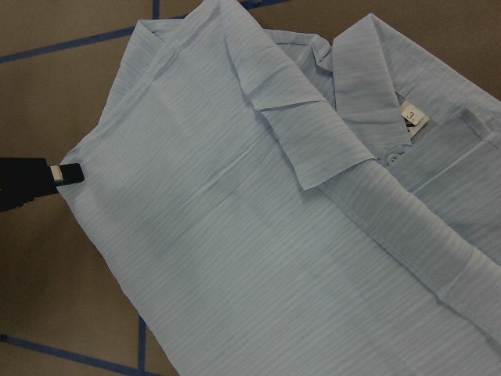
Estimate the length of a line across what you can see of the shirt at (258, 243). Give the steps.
Actual size ≈ 30.0 cm
Edges: (149, 326), (388, 145)
Size in pixels = √((388 − 149)² + (326 − 145)²) = 300 px
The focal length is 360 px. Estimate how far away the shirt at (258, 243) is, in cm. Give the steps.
Depth = focal length × actual size / size in pixels = 360 × 30.0 / 300 = 36.0 cm
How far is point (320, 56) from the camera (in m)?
0.336
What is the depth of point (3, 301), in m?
0.487
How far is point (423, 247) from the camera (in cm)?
28.9
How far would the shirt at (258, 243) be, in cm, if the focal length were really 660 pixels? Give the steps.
Depth = focal length × actual size / size in pixels = 660 × 30.0 / 300 = 66.0 cm
